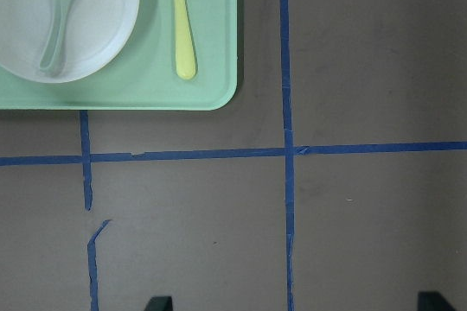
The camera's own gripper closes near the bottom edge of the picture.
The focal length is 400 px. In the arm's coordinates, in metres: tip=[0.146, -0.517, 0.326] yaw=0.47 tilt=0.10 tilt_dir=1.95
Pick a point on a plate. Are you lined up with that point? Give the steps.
Plate: at (104, 7)
Going straight down, the gripper lands at: (273, 204)
Gap right in the picture ≈ -0.193 m
Gap up in the picture ≈ 0.239 m
Picture right, in the arm's axes = (cos(yaw), sin(yaw)) = (cos(0.47), sin(0.47)) = (0.892, 0.453)
Picture up, in the arm's axes = (-sin(yaw), cos(yaw)) = (-0.453, 0.892)
Move = gap right × picture right + gap up × picture up = -0.193 × (0.892, 0.453) + 0.239 × (-0.453, 0.892) = (-0.280, 0.126) m
Target = tip + move = (0.146, -0.517) + (-0.280, 0.126) = (-0.134, -0.391) m
Distance to move = √((-0.280)² + 0.126²) = 0.307 m
Lined up (within 0.02 m)? 0.307 ≥ 0.02, so no
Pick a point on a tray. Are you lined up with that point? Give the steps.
Tray: at (141, 79)
Going straight down, the gripper lands at: (273, 204)
Gap right in the picture ≈ -0.154 m
Gap up in the picture ≈ 0.154 m
Picture right, in the arm's axes = (cos(yaw), sin(yaw)) = (cos(0.47), sin(0.47)) = (0.892, 0.453)
Picture up, in the arm's axes = (-sin(yaw), cos(yaw)) = (-0.453, 0.892)
Move = gap right × picture right + gap up × picture up = -0.154 × (0.892, 0.453) + 0.154 × (-0.453, 0.892) = (-0.207, 0.068) m
Target = tip + move = (0.146, -0.517) + (-0.207, 0.068) = (-0.061, -0.449) m
Distance to move = √((-0.207)² + 0.068²) = 0.218 m
Lined up (within 0.02 m)? 0.218 ≥ 0.02, so no
